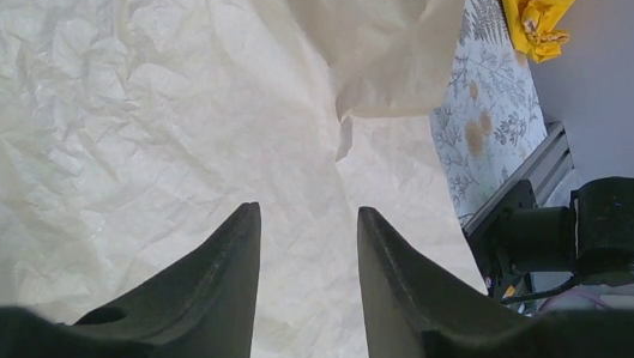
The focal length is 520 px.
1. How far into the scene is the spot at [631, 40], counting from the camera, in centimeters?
I'd estimate 67.1 cm.
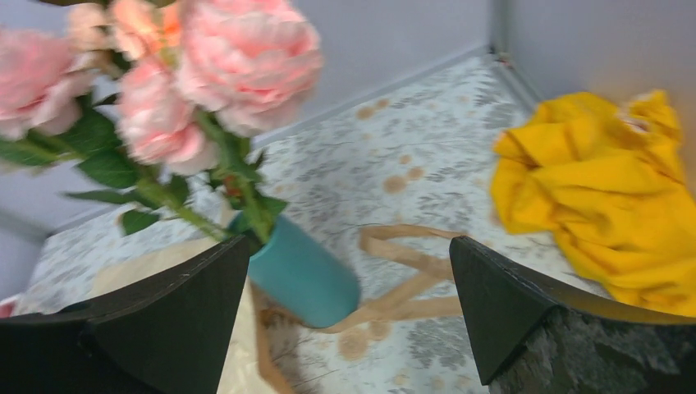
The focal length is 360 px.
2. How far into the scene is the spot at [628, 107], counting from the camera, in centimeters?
I'd estimate 39.9 cm.
